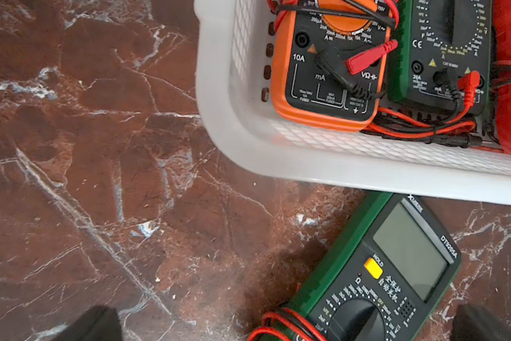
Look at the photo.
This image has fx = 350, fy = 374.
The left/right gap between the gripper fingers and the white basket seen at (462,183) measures 92 mm to the right.
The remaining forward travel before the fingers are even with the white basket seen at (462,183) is 86 mm.
